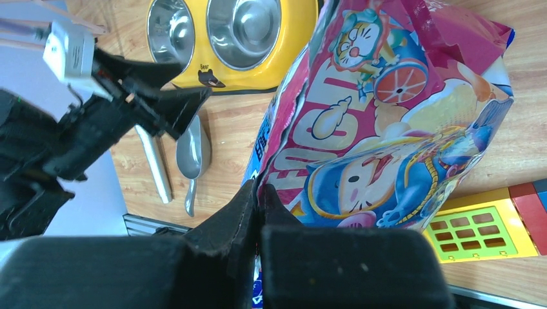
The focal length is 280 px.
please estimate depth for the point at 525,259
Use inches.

Estimated at 12.1 inches.

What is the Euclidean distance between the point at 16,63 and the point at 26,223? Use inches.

Around 25.6 inches.

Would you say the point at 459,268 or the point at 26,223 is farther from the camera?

The point at 459,268 is further.

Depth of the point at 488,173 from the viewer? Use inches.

Roughly 12.0 inches.

